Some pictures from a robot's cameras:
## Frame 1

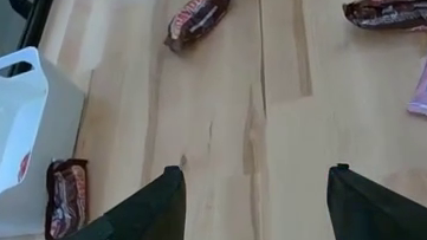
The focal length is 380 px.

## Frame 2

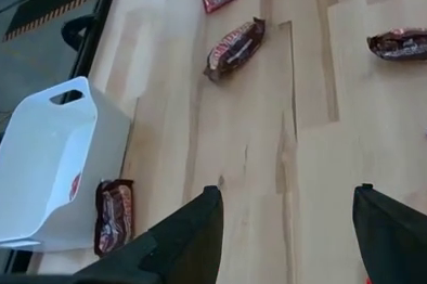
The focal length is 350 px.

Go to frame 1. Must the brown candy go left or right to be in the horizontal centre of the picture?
left
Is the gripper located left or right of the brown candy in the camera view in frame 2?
left
